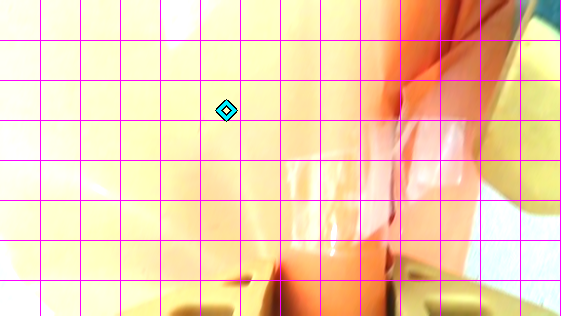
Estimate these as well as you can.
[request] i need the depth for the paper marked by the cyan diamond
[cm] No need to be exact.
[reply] 11 centimetres
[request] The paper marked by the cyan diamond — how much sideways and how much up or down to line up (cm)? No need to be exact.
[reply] left 3 centimetres / up 3 centimetres
